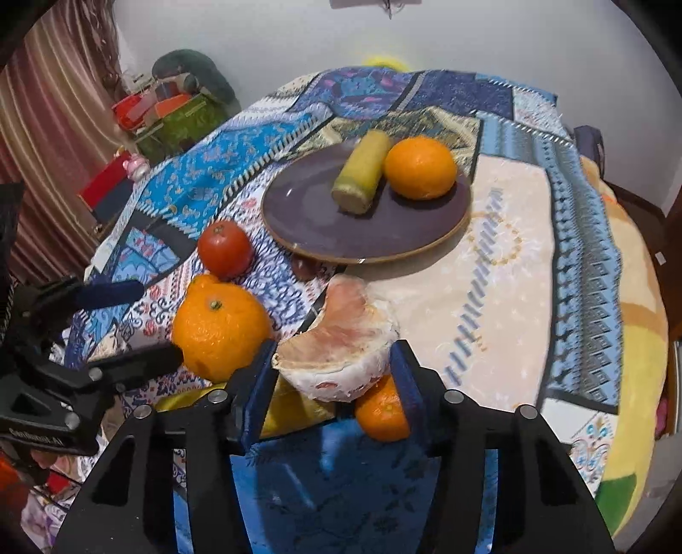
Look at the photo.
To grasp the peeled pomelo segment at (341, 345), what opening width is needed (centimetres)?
4.1 centimetres
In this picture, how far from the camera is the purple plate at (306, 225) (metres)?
0.222 metres
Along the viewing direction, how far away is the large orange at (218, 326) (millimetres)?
136 millimetres
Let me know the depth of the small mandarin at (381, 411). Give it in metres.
0.115 metres
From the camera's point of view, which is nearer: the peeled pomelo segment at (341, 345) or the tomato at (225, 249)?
the peeled pomelo segment
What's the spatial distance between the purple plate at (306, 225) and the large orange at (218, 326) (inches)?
4.7 inches
